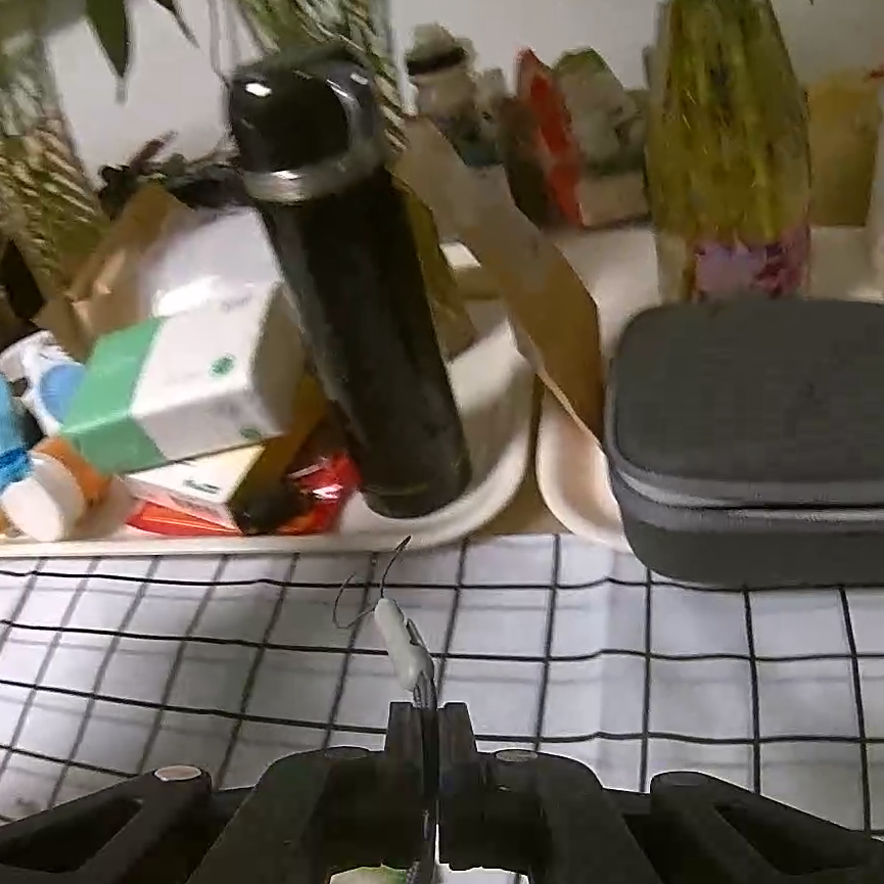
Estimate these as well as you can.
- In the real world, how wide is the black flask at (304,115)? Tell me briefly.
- I'd estimate 57 millimeters.
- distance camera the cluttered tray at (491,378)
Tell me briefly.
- 480 millimeters.
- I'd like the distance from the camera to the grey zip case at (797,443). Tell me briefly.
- I'd say 284 millimeters.
